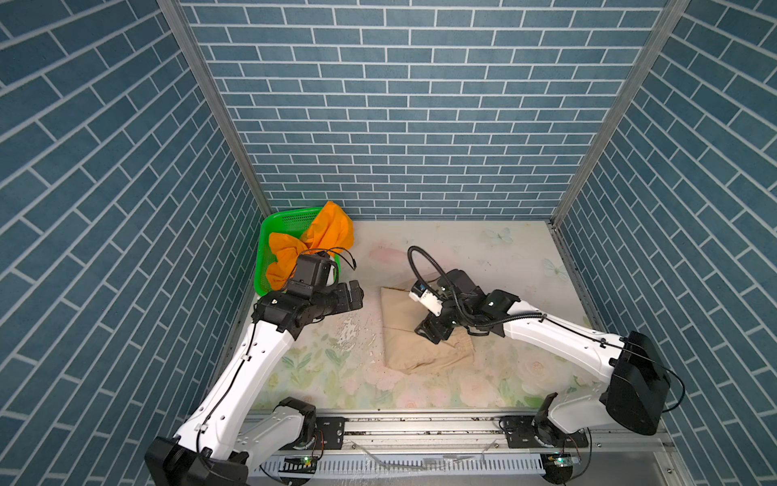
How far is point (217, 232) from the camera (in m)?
0.92
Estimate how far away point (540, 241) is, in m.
1.21
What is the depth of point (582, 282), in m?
1.11
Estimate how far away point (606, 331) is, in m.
0.98
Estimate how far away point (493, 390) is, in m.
0.83
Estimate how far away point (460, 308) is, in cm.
61.3
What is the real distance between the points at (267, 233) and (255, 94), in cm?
45.1
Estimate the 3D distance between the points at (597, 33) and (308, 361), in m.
1.20
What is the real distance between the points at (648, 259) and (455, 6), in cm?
82.5
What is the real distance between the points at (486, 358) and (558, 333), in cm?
42.5
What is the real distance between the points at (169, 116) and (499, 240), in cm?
110.4
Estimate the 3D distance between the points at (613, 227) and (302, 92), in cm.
104.8
